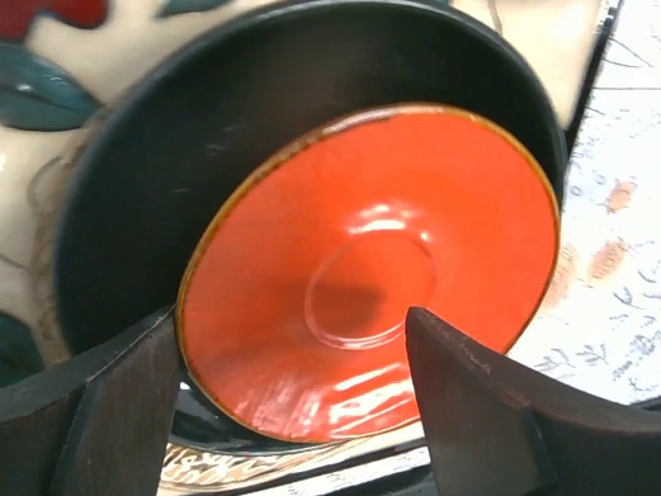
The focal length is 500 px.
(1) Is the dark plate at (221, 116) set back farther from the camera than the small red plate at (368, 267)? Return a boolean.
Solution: False
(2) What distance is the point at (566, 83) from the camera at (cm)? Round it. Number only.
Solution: 18
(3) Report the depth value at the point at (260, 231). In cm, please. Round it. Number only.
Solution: 12
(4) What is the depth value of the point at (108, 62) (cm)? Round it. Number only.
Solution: 12
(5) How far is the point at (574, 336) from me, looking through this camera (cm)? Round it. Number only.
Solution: 29
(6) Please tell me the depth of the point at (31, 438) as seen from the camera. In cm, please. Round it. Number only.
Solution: 6
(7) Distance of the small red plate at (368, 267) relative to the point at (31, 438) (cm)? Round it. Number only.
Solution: 10
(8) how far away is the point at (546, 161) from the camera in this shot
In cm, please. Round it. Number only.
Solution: 15
